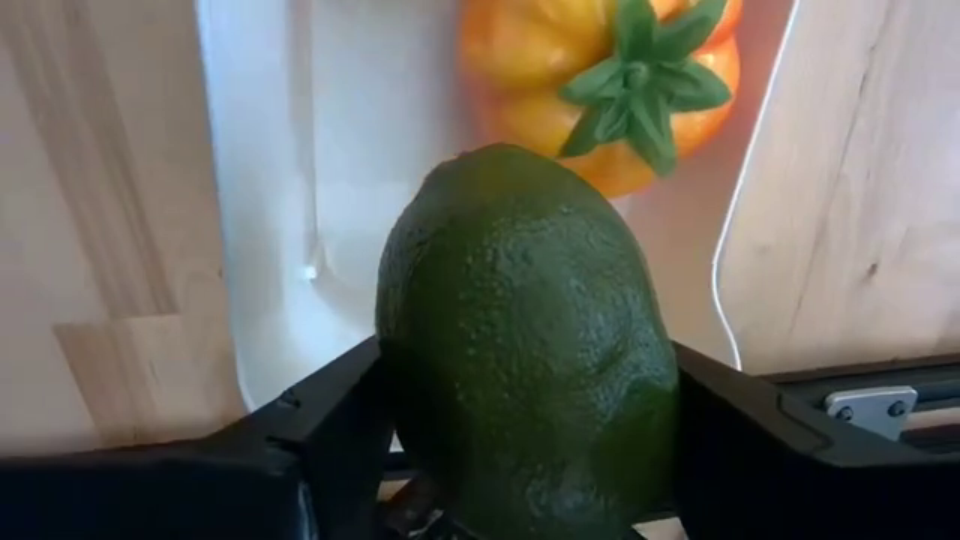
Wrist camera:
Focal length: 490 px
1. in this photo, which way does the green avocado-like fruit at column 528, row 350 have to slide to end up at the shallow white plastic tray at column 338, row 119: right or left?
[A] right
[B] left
B
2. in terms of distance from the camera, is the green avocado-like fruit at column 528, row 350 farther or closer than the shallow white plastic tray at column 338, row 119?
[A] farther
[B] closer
B
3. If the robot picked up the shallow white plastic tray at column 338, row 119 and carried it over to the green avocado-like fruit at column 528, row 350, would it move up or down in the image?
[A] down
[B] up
A
